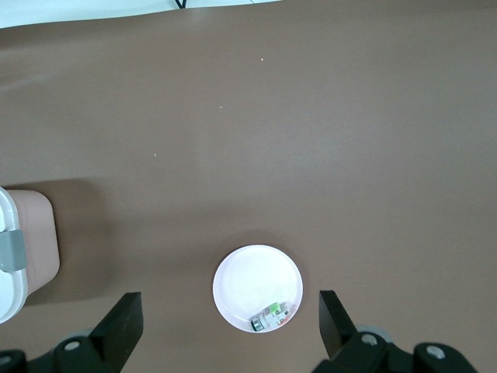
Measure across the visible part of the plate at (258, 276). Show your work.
Physical size: about 18.4 cm
Edge pixels: (213, 289), (302, 289)
Apparent size = 302 - 213 = 89 px
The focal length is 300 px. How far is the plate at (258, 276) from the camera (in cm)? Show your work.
Depth = focal length * physical size / apparent size = 300 * 18.4 / 89 = 62.0 cm
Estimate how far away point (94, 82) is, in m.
0.62
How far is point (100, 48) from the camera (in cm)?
61.4
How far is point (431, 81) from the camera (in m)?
0.61
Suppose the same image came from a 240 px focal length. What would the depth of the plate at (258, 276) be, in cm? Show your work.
Depth = focal length * physical size / apparent size = 240 * 18.4 / 89 = 49.6 cm
